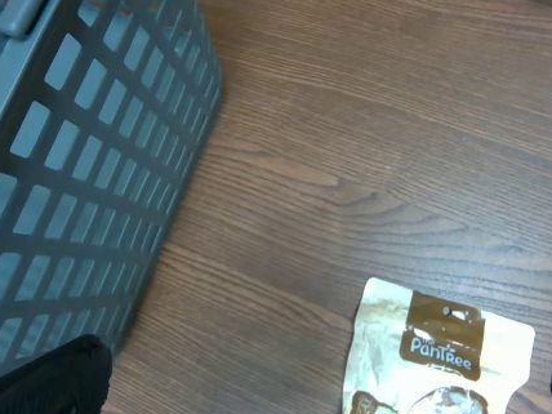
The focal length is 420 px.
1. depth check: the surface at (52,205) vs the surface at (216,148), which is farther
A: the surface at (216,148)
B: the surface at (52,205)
A: the surface at (216,148)
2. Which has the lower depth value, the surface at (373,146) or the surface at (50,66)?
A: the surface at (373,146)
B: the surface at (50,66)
B: the surface at (50,66)
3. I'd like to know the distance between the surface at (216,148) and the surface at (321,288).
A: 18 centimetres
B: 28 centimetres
A: 18 centimetres
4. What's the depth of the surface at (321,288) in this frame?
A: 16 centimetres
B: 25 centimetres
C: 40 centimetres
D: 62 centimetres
C: 40 centimetres
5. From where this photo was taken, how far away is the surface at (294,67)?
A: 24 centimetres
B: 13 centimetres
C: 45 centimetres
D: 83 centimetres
C: 45 centimetres
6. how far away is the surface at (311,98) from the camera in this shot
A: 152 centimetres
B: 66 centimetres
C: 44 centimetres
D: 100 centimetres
C: 44 centimetres
